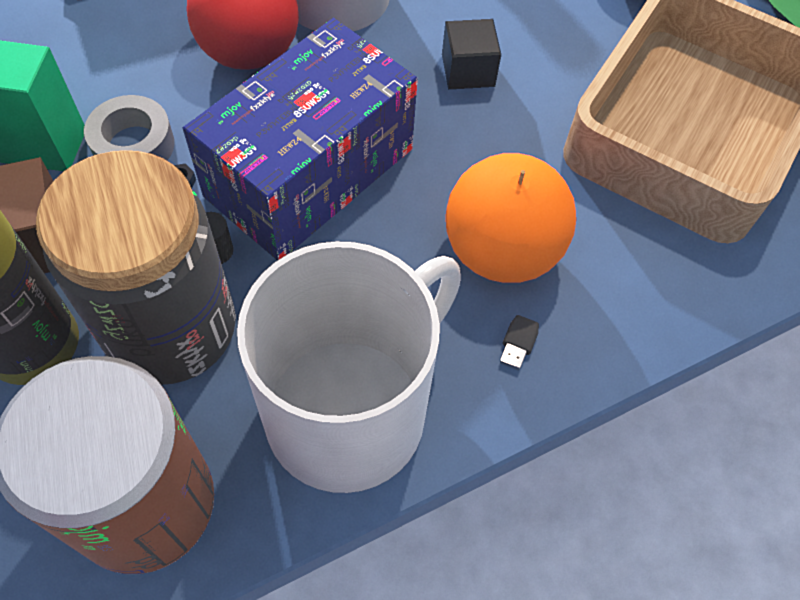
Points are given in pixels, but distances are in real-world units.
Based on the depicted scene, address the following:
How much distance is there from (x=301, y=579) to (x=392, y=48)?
2.245 feet

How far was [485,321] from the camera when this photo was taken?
0.494m

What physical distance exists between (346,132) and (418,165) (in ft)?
0.289

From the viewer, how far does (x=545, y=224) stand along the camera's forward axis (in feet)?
1.489

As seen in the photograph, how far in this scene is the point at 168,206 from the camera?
1.244 feet

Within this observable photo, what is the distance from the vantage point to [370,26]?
0.606 metres

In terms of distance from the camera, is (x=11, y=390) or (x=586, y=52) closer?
(x=11, y=390)

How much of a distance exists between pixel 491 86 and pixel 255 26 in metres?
0.166

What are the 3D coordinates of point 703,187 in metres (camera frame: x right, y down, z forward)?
(0.182, -0.068, 0.496)

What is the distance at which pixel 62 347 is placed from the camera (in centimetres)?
46.0

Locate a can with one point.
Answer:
(105, 465)

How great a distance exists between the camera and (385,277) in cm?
40.1

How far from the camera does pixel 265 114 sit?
47.5 cm

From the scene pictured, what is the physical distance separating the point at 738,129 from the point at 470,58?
191 millimetres

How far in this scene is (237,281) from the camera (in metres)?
0.501

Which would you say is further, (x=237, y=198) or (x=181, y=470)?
(x=237, y=198)

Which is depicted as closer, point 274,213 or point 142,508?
point 142,508

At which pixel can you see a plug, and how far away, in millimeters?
(519, 341), 480 millimeters

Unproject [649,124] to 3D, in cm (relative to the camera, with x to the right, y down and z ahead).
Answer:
(17.1, -12.0, 56.7)
